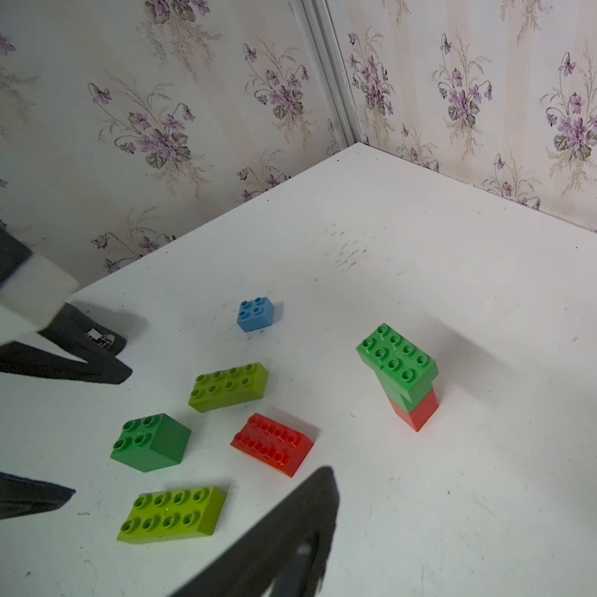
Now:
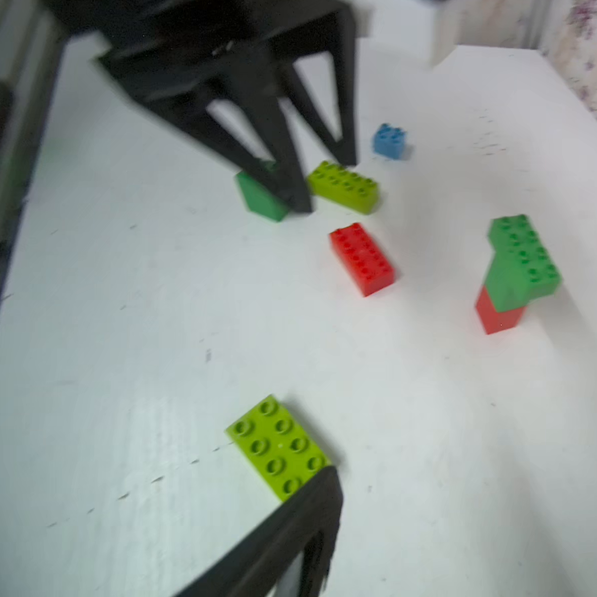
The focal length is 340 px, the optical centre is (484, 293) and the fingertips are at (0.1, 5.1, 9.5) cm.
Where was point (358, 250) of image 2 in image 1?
[264, 440]
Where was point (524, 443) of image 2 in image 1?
[490, 507]
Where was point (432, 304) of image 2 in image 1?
[359, 438]
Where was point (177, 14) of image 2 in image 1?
out of view
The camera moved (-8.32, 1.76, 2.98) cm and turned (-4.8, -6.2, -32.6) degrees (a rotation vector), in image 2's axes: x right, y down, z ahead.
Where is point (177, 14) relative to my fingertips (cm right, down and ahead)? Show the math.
Same point in image 1: out of view, so can't triangulate
Depth by eye ≈ 13.4 cm
Right of the camera ≈ -12.2 cm
Down from the camera ≈ -10.3 cm
Offset = (right, down, depth) - fingertips = (-12.2, -10.3, 13.4) - (0.1, 5.1, 9.5) = (-12.3, -15.4, 3.9) cm
Would closing now pinch that exact spot? no
